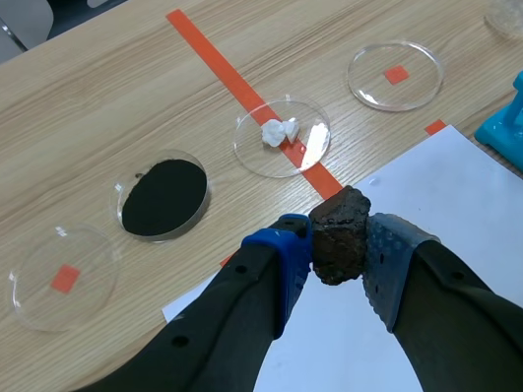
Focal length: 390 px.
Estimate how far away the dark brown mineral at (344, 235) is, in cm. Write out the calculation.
Real size ≈ 1.9 cm
Edges: (312, 235), (366, 235)
Size in pixels = 366 − 312 = 54 px
Depth = focal length × real size / size in pixels = 390 × 1.9 / 54 = 13.7 cm
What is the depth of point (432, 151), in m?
0.340
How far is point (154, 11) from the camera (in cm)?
46.8
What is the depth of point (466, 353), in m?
0.090
